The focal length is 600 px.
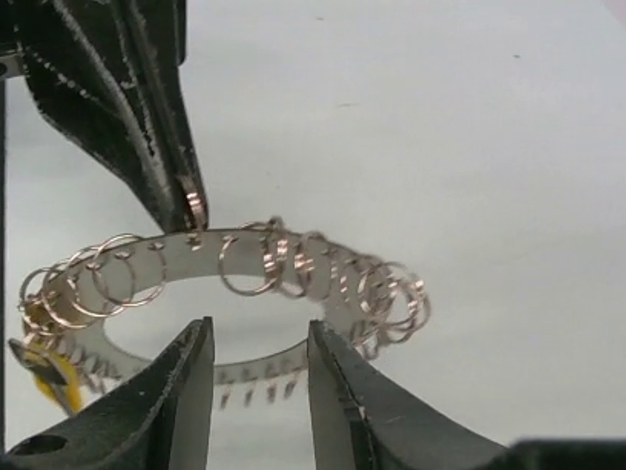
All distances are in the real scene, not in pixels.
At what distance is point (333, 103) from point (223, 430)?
0.33 m

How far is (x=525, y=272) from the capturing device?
501 mm

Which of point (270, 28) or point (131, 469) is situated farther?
point (270, 28)

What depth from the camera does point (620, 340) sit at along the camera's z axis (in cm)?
47.8

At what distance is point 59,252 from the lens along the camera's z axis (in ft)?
1.43

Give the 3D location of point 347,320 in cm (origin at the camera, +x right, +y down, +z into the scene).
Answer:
(1.2, 2.9, 20.7)

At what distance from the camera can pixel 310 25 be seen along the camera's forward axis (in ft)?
2.15

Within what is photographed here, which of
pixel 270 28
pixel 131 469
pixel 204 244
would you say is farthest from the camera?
pixel 270 28

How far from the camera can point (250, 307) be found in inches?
17.16

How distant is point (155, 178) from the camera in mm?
177

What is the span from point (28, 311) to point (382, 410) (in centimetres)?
13.2

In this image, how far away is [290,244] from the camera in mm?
185

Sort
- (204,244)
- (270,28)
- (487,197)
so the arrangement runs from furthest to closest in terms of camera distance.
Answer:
(270,28) → (487,197) → (204,244)

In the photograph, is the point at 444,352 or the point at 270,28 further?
the point at 270,28

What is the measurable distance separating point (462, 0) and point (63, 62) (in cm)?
63.4

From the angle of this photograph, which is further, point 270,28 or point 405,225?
point 270,28

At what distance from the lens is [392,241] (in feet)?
1.63

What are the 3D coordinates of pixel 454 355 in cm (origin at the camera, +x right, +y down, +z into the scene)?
(10.3, 8.8, 44.3)

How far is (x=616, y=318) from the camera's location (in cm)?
48.9

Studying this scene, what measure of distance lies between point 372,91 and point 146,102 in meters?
0.46

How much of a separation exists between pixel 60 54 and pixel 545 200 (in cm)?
46.5

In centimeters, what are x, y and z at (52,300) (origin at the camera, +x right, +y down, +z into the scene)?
(-7.8, 2.0, 17.4)

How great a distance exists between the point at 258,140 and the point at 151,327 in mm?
206
